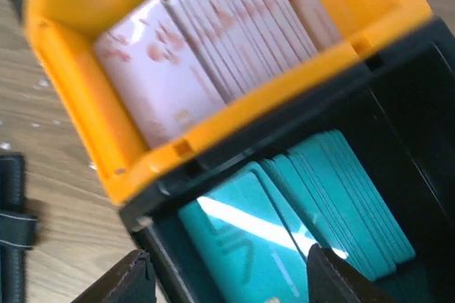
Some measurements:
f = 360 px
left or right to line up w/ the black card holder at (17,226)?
left

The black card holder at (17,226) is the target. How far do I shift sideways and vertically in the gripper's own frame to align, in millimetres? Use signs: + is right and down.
-133, 70

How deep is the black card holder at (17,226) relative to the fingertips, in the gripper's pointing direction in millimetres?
104

